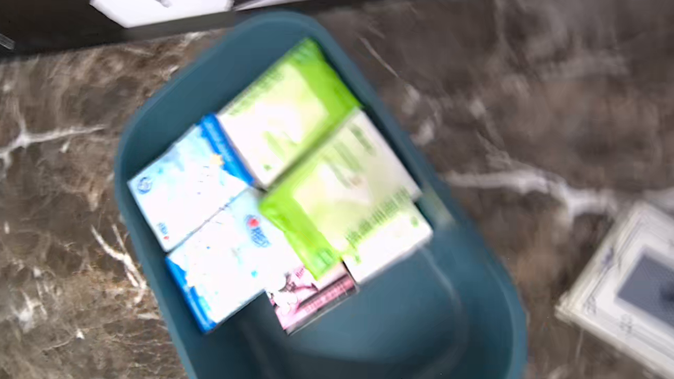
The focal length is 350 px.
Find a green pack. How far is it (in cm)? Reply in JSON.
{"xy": [347, 189], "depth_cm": 18.9}
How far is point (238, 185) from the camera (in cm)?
21.2
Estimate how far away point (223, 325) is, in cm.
23.6
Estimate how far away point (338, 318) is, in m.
0.236
